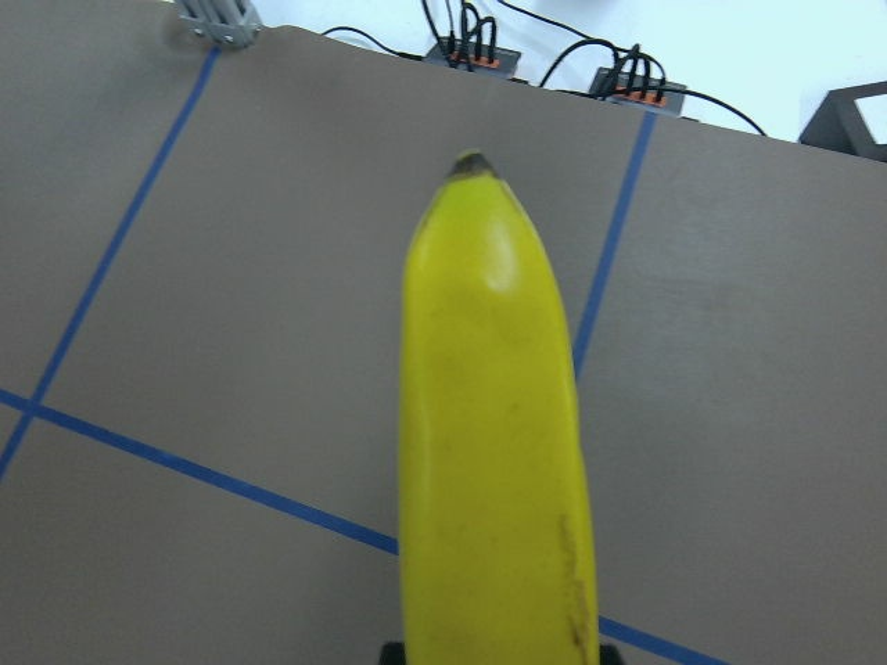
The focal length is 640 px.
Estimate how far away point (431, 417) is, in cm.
12.7
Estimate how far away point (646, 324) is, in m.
0.477
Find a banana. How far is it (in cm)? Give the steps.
Position in the image: (496, 547)
Edge pixels: (400, 413), (575, 407)
Size in the image = √((575 − 400)² + (413 − 407)²) = 175 px
Real size ≈ 3.6 cm
Depth = focal length × real size ÷ size in the image = 640 × 3.6 ÷ 175 = 13.2 cm
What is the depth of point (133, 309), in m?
0.526
